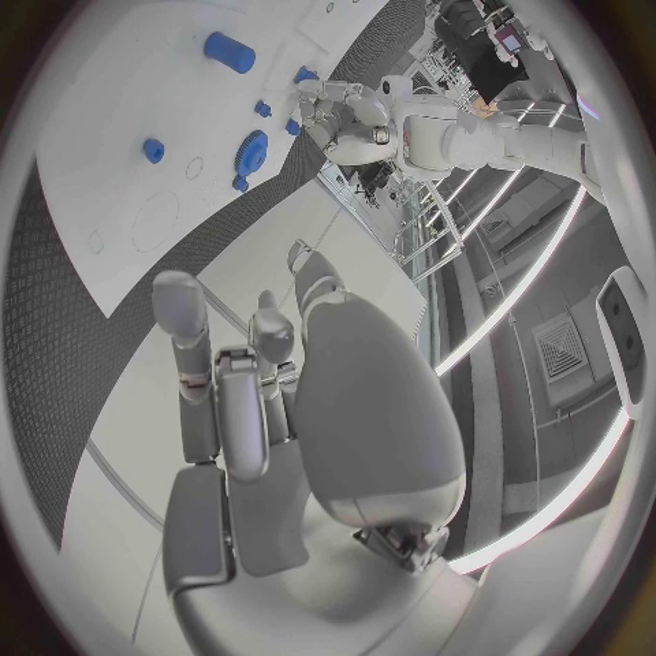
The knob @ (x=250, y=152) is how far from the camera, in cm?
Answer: about 20.2 cm
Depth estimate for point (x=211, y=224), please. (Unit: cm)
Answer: about 27.2 cm
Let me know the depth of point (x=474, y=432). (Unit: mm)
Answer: about 1616 mm
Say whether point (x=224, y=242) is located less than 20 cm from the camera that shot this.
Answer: no
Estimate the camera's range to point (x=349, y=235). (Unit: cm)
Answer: about 127.8 cm
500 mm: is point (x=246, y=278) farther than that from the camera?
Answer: yes
